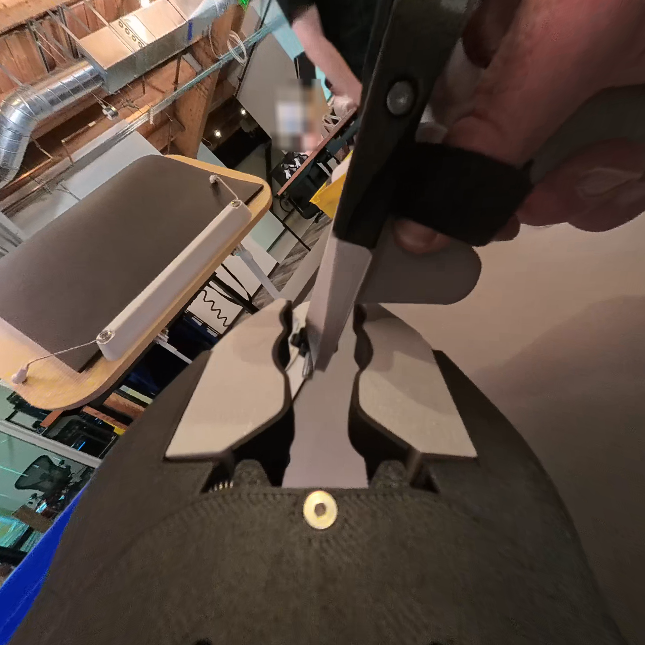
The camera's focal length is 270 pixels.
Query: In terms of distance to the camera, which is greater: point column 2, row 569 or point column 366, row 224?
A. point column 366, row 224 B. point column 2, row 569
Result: B
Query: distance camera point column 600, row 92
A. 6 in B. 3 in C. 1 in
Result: B
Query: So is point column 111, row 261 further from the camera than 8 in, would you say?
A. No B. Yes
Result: B
